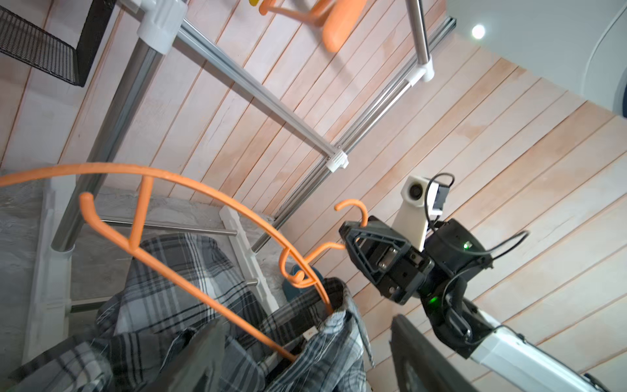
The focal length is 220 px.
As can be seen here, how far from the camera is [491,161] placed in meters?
0.64

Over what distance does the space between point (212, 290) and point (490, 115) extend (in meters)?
0.84

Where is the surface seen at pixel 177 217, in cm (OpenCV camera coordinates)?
(-34.1, 4.1, 57.7)

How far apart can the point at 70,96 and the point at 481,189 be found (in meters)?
0.97

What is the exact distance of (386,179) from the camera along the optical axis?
0.79 metres

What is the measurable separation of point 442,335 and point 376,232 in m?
0.19

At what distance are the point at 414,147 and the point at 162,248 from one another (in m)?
0.76

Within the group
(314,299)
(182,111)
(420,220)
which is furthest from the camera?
(182,111)

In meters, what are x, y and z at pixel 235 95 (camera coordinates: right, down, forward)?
(-0.179, -0.244, 0.546)

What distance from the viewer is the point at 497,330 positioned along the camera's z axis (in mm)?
302

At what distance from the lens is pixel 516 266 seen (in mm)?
584

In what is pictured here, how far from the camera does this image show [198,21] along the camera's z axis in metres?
0.41

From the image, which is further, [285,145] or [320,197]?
[320,197]

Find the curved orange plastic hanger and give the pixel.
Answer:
(145, 176)

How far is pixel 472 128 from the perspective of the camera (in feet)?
2.21

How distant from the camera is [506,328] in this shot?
314mm

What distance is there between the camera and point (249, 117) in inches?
23.79

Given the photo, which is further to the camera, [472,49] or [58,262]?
[472,49]
